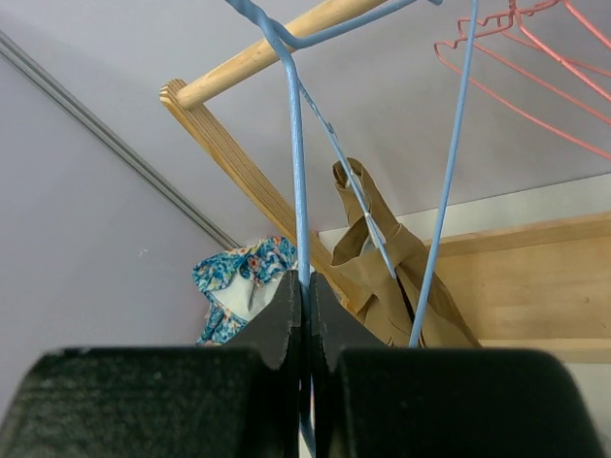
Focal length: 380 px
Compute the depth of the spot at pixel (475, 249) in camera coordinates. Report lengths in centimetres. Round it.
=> 75 cm
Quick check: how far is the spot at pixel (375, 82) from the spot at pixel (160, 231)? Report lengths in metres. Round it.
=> 0.70 m
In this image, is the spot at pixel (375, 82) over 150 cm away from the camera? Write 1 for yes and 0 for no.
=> 0
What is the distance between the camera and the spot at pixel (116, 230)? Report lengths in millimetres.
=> 948 mm
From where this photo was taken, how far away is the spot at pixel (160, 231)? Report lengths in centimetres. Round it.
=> 105 cm
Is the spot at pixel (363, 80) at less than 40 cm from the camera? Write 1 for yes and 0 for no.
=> 0
